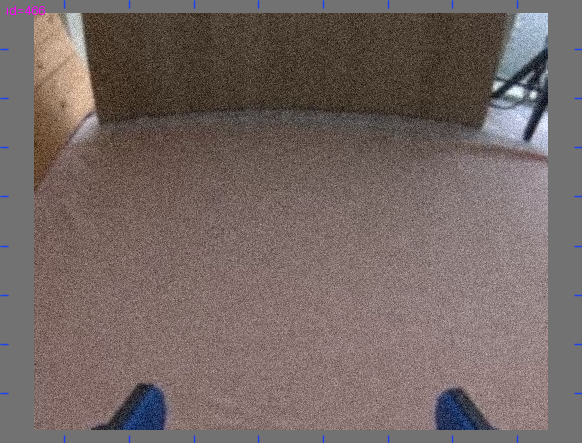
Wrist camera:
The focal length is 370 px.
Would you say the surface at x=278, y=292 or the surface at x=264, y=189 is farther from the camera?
The surface at x=264, y=189

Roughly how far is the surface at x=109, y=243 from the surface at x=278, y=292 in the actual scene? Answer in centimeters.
Approximately 16.6cm

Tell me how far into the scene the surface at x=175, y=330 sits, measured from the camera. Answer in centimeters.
Approximately 25.9cm

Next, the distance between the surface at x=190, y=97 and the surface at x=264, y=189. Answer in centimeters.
Approximately 19.9cm

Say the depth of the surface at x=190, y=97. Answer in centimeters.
Approximately 46.6cm

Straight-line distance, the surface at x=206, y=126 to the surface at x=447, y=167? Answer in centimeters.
Approximately 29.5cm

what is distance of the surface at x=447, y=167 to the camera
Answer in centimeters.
Approximately 40.5cm

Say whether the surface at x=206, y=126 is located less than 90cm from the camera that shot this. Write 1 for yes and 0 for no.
1

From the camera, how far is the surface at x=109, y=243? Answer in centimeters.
Approximately 31.7cm

